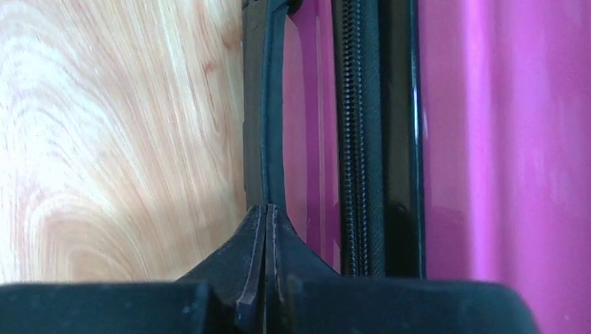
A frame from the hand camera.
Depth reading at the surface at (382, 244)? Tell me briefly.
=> Depth: 0.151 meters.
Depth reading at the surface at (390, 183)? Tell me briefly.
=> Depth: 0.150 meters.
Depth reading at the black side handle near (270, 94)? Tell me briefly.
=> Depth: 0.151 meters.
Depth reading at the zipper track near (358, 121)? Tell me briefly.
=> Depth: 0.150 meters.
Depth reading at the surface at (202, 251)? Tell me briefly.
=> Depth: 0.213 meters.
